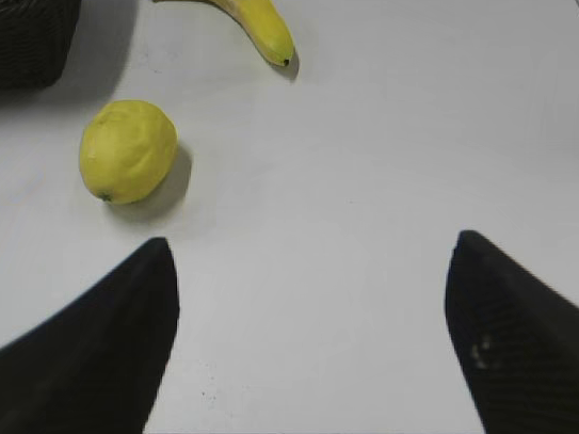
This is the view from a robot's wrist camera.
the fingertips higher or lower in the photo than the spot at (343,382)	Higher
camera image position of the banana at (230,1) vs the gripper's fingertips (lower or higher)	Higher
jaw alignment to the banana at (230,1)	Left: 3 inches, then up: 0 inches
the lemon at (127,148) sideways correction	Left: 5 inches
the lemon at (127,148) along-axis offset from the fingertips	10 inches
